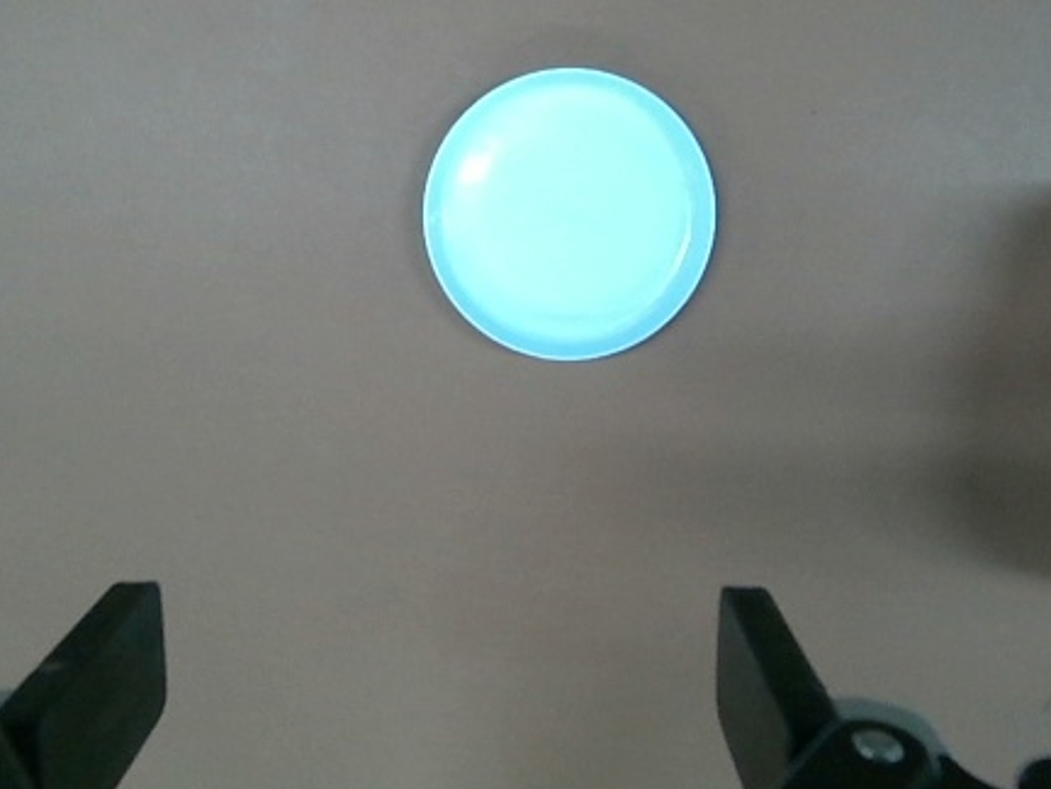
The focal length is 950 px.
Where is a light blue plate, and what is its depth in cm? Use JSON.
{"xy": [570, 186], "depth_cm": 61.2}
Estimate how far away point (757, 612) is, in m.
0.139
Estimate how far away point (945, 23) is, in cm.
59.9
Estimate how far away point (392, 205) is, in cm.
62.7
